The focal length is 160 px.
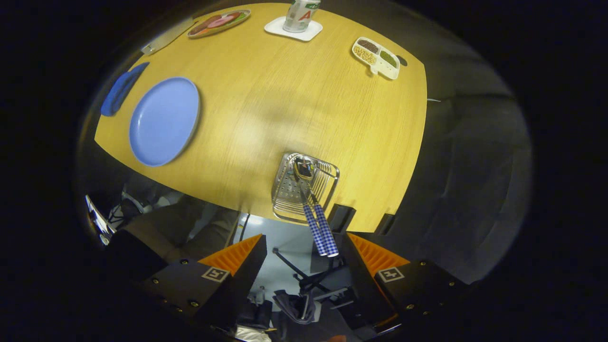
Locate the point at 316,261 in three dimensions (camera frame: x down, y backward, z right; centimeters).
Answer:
(82.2, -113.6, 7.3)

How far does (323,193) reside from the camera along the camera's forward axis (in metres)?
0.330

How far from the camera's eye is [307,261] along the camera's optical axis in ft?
3.909

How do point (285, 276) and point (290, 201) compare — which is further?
point (285, 276)

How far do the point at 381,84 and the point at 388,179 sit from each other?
0.286 metres

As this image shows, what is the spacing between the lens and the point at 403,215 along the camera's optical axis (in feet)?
1.971

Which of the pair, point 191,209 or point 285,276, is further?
point 285,276

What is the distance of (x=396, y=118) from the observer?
0.327m

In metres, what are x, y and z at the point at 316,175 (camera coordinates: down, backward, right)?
(-0.004, -0.311, 0.016)

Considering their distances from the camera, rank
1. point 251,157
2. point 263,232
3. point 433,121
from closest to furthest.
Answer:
1. point 251,157
2. point 433,121
3. point 263,232

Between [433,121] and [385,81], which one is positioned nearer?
[385,81]

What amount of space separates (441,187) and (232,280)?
0.760 meters

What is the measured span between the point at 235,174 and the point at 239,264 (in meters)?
0.224

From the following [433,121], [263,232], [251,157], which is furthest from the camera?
[263,232]

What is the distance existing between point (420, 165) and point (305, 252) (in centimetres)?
111.4

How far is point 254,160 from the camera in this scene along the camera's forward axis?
0.278m

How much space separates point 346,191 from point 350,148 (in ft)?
0.352

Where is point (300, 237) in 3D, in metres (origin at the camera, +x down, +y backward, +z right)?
(0.531, -1.120, -0.058)

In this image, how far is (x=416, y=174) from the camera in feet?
1.891

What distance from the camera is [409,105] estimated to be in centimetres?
32.8

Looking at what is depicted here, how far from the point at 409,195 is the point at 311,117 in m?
0.592

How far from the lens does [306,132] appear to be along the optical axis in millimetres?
288

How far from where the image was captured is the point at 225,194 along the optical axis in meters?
0.278
